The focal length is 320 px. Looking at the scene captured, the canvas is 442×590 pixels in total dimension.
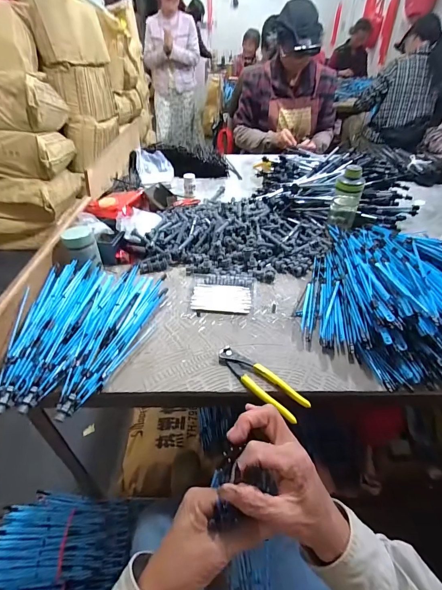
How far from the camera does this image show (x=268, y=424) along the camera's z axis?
0.963 ft

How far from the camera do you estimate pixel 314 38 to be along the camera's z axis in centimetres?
119.1

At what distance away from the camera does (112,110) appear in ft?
7.561

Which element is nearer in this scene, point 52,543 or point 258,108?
point 52,543

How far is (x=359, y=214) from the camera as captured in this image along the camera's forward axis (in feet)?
2.741

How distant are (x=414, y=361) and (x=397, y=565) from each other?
298mm

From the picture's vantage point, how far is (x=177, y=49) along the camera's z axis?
2.138 m

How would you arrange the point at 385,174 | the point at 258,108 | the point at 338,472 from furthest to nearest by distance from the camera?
the point at 258,108
the point at 338,472
the point at 385,174

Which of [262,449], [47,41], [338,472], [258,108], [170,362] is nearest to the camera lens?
[262,449]

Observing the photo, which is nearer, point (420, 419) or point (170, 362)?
point (170, 362)

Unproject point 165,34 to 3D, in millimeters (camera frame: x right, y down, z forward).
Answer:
(-354, -1672, 2038)

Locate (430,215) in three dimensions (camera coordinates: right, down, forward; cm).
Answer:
(65.2, -24.7, 98.4)

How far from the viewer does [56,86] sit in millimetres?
1879

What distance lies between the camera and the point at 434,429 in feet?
3.283

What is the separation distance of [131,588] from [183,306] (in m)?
0.450

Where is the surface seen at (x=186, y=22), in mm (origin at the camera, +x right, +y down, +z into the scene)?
(-229, -1821, 2123)

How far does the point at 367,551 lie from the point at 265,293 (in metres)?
0.469

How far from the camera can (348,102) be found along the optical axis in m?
1.915

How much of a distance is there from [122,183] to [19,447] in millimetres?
1008

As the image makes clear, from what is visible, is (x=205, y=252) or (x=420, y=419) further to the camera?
(x=420, y=419)

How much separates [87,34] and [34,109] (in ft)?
2.101

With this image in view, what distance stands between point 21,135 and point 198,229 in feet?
5.067

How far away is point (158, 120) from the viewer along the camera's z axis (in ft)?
8.165
